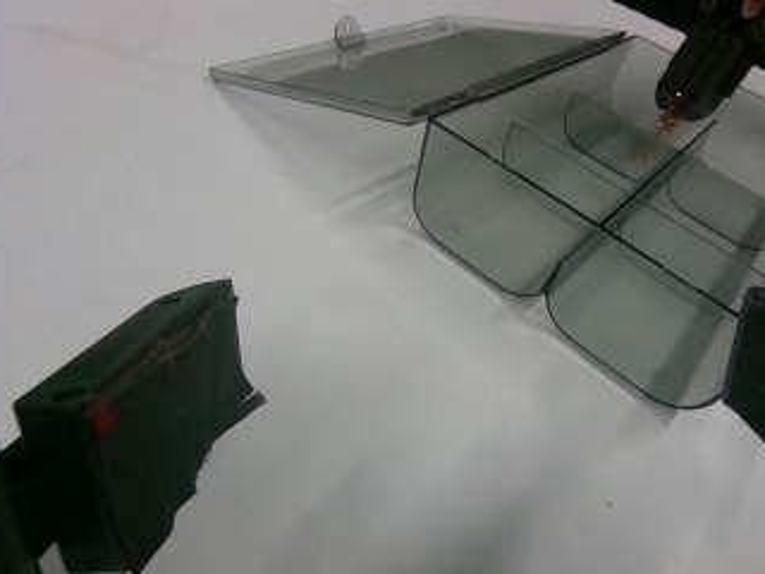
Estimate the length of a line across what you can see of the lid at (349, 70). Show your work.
True size ≈ 15.5 cm
Endpoints: (211, 70), (548, 70)
Size in pixels = 548 − 211 = 337 px
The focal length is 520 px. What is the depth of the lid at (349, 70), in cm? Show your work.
Depth = focal length × true size / size in pixels = 520 × 15.5 / 337 = 23.9 cm
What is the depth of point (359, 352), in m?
0.155
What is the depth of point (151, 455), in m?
0.065
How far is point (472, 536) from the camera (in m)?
0.126
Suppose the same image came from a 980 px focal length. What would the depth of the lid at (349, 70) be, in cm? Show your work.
Depth = focal length × true size / size in pixels = 980 × 15.5 / 337 = 45.1 cm
